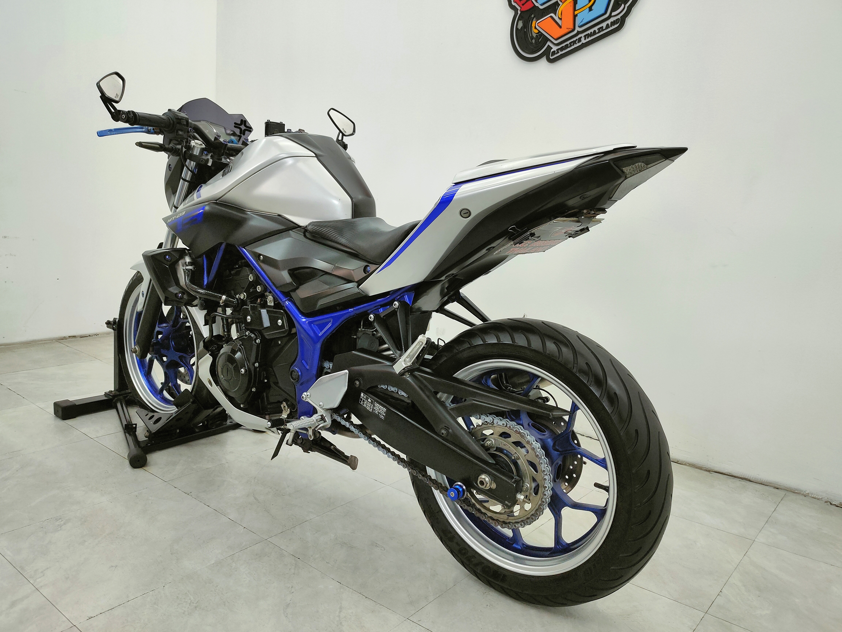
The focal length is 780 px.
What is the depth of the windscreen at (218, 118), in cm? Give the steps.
Edges: (183, 104), (249, 135)
True size: about 22.2 cm
Size in pixels = sqrt((249 - 183)^2 + (135 - 104)^2) = 73 px
Depth = focal length * true size / size in pixels = 780 * 22.2 / 73 = 237.2 cm
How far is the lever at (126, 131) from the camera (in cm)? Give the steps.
Edges: (96, 132), (154, 129)
True size: about 15.5 cm
Size in pixels = sqrt((154 - 96)^2 + (132 - 129)^2) = 58 px
Depth = focal length * true size / size in pixels = 780 * 15.5 / 58 = 208.4 cm
